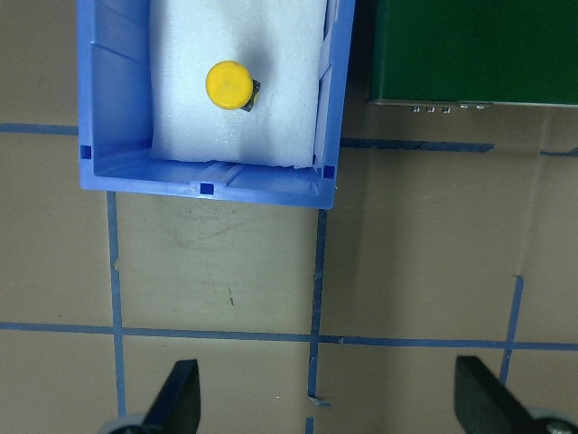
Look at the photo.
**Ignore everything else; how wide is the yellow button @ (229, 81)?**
3.7 cm

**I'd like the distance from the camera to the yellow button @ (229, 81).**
33.8 cm

